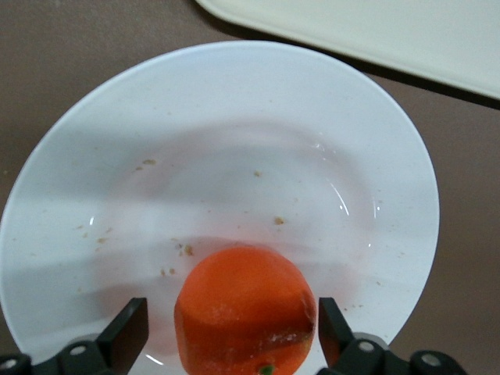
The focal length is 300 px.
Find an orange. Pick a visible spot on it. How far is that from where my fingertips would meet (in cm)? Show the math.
Where the fingertips would meet: pixel (233, 305), depth ≈ 16.4 cm
Orange: pixel (244, 308), depth ≈ 13.3 cm
Ahead = object depth - fingertip depth = 13.3 - 16.4 = -3.1 cm
Right of the fingertips ≈ 0.7 cm
Down from the fingertips ≈ -1.0 cm
Straight-line distance = √(ahead² + right² + down²) = √((-3.1)² + 0.7² + (-1.0)²) = 3.3 cm
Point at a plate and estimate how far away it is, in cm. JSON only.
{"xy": [235, 132], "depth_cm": 15.7}
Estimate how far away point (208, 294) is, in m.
0.138
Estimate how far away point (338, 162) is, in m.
0.173
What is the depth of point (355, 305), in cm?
20.2
